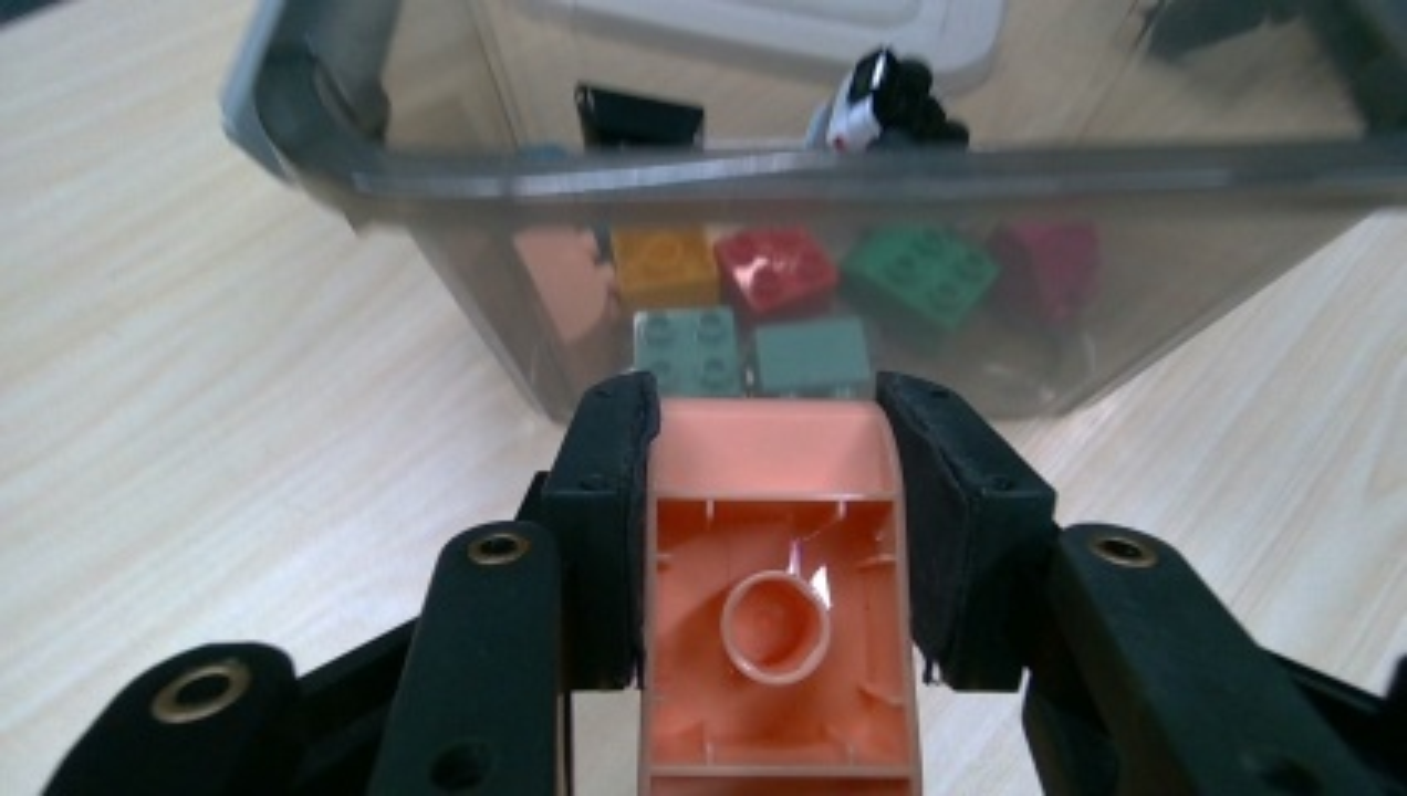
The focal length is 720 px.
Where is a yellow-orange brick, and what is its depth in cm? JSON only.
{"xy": [665, 257], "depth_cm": 14.2}
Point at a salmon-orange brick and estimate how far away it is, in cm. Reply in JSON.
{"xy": [774, 582], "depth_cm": 8.8}
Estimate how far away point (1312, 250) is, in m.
0.153
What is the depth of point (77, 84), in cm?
31.6
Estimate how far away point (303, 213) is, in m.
0.280
